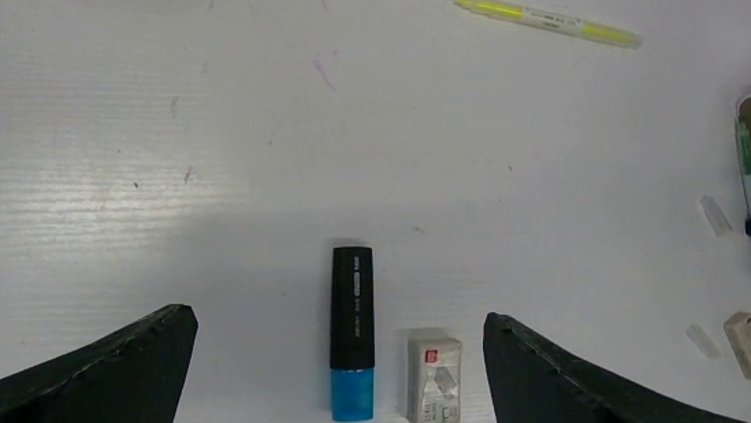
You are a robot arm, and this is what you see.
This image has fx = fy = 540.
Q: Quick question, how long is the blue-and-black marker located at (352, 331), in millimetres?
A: Approximately 105 millimetres.
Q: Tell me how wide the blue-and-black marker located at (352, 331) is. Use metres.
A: 0.025 metres or so.
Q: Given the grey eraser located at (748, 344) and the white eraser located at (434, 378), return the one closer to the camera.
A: The white eraser is in front.
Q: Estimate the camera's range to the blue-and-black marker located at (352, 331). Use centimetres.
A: 31.8 centimetres, roughly.
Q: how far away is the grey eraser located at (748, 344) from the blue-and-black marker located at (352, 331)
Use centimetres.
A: The distance is about 32.8 centimetres.
